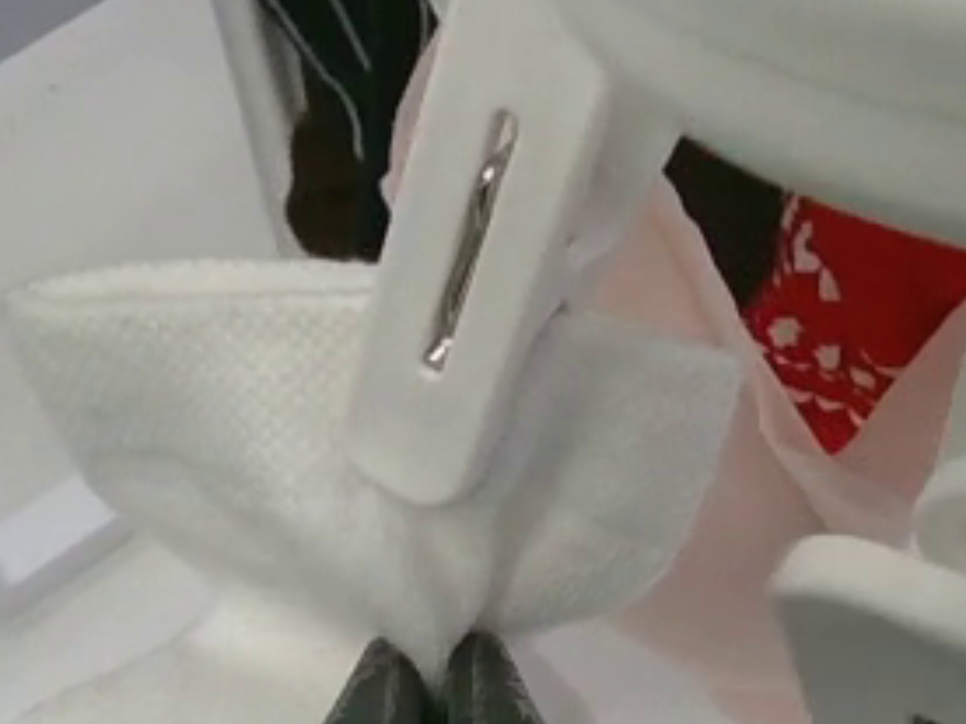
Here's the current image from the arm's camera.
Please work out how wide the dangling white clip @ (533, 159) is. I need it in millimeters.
18 mm
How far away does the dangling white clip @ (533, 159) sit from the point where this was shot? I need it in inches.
4.2 in
